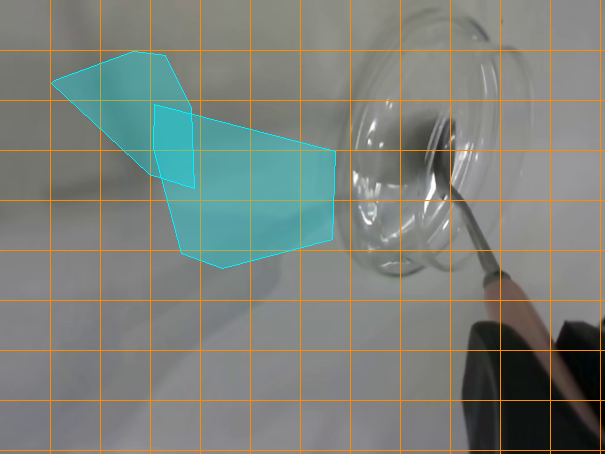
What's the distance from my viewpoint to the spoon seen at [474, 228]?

26.2 cm

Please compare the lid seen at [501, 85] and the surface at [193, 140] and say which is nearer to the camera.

the surface at [193, 140]

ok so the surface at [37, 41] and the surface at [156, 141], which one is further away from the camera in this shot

the surface at [156, 141]

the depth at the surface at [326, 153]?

17.2 cm

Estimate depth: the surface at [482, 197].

26.4 cm

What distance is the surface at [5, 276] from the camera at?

11.1 cm

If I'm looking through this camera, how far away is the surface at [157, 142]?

12.8 cm

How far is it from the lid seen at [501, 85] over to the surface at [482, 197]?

5.0 cm

